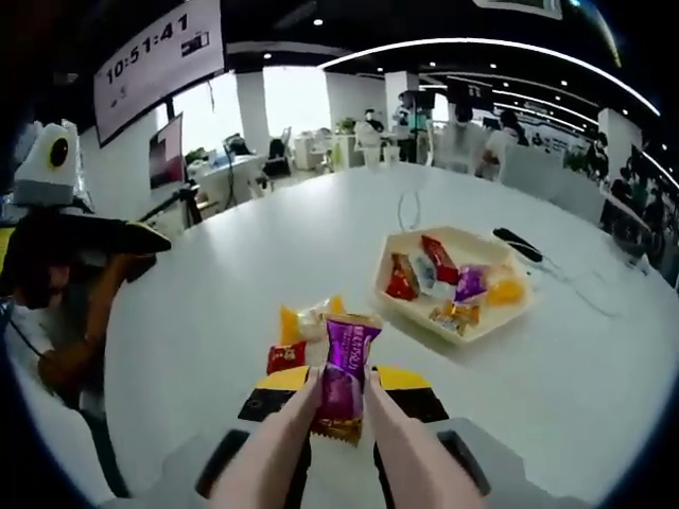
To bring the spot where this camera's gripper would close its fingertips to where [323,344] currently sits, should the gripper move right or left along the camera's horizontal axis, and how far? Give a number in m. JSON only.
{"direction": "left", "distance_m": 0.032}

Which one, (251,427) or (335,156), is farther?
(335,156)

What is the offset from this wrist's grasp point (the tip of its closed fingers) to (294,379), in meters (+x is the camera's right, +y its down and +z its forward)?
(-0.033, -0.004, -0.039)

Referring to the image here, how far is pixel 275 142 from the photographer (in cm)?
211.8

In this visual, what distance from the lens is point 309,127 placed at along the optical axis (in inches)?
178.16

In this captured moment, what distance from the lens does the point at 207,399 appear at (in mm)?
161

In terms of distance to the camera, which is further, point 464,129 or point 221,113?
point 221,113

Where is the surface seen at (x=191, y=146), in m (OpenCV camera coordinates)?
(-2.868, -2.191, 3.105)

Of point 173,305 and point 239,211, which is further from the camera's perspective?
point 239,211

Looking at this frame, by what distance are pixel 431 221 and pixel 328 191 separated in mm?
326

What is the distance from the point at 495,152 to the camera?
1.45 m

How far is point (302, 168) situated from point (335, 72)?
9.407 feet

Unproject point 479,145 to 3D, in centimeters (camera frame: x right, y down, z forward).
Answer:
(118.8, -102.4, 150.7)

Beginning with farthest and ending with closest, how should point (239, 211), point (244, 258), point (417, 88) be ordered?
point (417, 88) → point (239, 211) → point (244, 258)

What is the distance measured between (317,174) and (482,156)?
10.287 feet

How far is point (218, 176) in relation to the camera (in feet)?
5.52

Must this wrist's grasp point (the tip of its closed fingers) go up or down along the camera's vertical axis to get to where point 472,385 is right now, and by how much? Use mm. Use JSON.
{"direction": "down", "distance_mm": 58}

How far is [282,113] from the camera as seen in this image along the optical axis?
4.03 metres

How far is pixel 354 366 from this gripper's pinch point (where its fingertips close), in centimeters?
1.0

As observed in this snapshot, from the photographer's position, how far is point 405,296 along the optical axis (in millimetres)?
250

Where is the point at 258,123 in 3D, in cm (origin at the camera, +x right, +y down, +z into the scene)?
(-178.3, -292.5, 381.4)

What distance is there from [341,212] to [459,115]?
1.98 metres

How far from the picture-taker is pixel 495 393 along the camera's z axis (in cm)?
14.5

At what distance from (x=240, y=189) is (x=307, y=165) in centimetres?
241.0

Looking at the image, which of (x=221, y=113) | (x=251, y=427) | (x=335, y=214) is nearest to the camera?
(x=251, y=427)

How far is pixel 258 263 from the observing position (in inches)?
13.83

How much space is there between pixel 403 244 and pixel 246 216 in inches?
16.07
